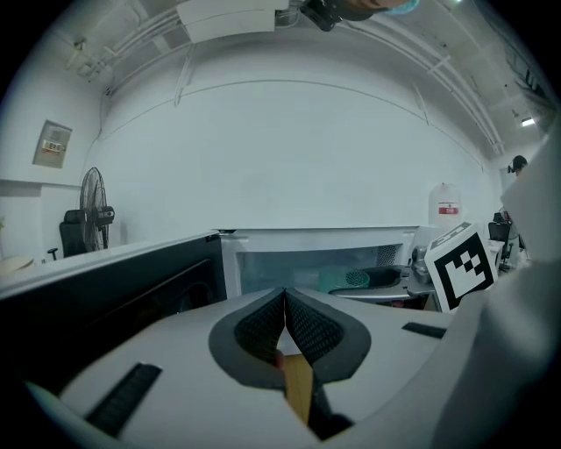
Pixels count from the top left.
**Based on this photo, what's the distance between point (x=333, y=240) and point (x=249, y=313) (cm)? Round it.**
14

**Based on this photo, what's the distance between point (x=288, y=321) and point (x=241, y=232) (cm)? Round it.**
11

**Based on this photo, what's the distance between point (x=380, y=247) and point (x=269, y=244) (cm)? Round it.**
24

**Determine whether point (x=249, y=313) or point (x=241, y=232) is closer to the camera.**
point (x=249, y=313)

